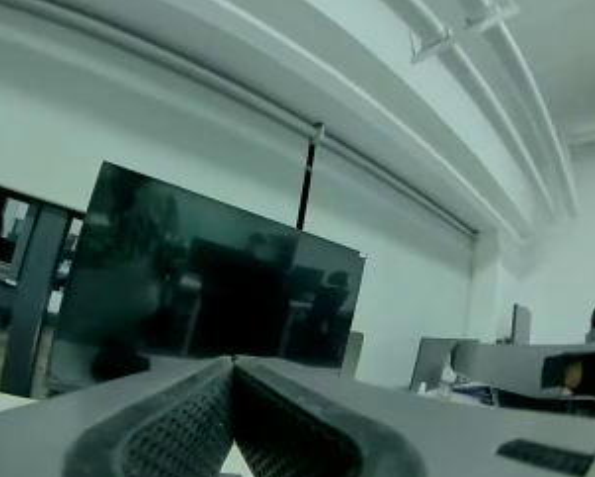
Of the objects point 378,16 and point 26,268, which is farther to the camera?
point 378,16

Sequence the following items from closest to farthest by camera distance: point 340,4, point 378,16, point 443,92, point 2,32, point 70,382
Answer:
point 70,382
point 2,32
point 340,4
point 378,16
point 443,92

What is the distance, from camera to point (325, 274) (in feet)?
2.14

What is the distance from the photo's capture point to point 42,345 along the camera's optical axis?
61.6 cm

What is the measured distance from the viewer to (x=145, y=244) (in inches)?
16.15

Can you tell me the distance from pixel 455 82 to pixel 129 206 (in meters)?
1.53

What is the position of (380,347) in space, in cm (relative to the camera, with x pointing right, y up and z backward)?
(42.6, -54.1, -149.2)

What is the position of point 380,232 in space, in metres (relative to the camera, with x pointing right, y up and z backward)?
(0.411, 0.027, -1.503)

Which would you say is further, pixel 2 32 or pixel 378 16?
pixel 378 16

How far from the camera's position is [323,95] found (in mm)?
1025

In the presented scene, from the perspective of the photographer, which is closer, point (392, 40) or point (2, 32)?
point (2, 32)

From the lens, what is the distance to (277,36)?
0.88 meters

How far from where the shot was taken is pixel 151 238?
0.42 meters

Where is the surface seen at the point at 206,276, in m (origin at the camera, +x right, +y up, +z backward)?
(-0.149, -0.065, -0.478)

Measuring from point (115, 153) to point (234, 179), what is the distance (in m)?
0.40

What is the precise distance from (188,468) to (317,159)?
1239mm

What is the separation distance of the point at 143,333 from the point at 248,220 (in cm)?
26.3

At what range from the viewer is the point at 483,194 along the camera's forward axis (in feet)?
6.53

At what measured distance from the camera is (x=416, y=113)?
1312 mm

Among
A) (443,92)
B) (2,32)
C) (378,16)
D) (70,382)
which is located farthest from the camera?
(443,92)

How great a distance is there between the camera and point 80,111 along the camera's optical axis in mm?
645

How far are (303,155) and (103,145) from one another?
2.479 ft

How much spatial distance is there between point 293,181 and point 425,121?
74.5 cm
